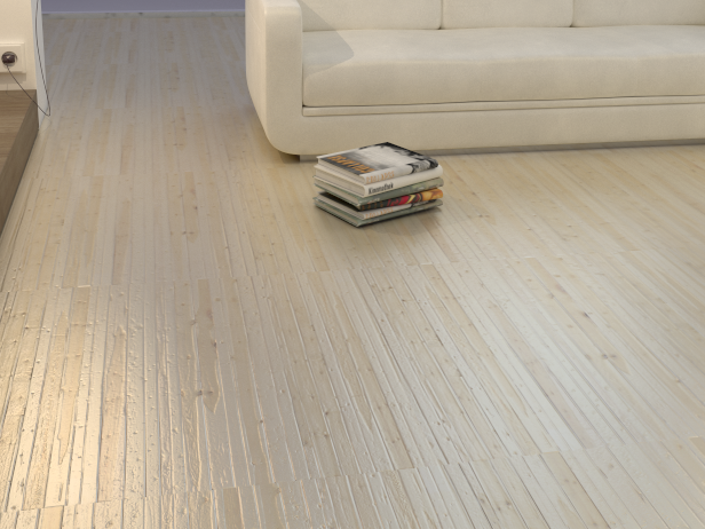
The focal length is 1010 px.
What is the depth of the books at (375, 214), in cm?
318.2
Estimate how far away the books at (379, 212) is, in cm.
317.4
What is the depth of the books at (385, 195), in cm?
316.5
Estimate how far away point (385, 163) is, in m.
3.131
